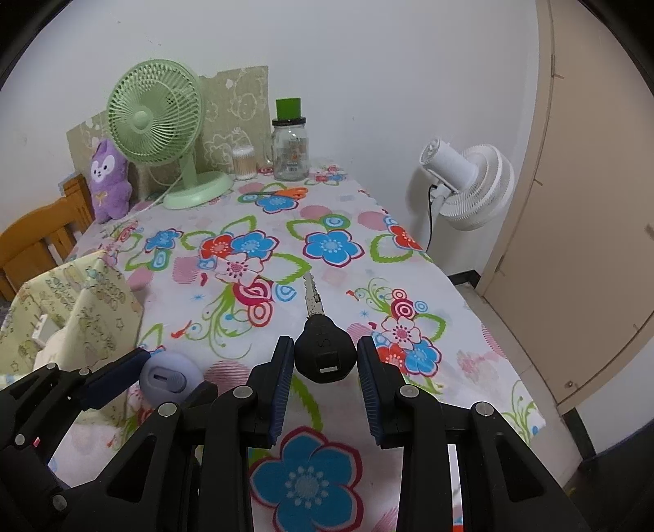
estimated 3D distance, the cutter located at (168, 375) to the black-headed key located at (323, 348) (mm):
90
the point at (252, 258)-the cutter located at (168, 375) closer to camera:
cutter located at (168, 375)
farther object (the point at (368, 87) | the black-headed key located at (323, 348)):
point at (368, 87)
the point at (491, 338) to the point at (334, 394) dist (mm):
178
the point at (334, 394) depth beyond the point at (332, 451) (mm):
36
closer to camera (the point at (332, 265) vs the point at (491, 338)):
point at (491, 338)
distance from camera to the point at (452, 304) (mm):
261
